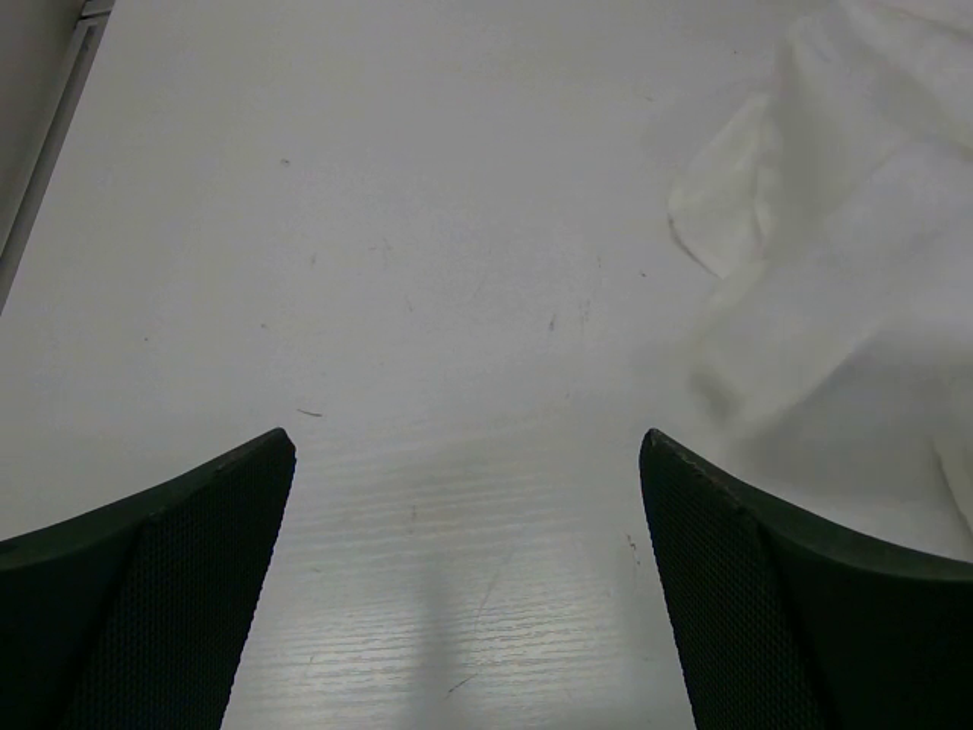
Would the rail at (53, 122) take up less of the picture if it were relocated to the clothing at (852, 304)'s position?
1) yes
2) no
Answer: 2
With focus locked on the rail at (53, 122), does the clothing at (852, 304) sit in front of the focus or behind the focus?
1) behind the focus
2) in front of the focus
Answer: 2
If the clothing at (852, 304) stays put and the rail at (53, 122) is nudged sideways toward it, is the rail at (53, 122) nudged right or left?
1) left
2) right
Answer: 2
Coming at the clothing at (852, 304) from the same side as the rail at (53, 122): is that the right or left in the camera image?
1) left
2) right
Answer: 1
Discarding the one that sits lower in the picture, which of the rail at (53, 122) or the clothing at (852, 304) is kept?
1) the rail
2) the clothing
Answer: 1
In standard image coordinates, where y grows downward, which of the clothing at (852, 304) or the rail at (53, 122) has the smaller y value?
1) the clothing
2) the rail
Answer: 2
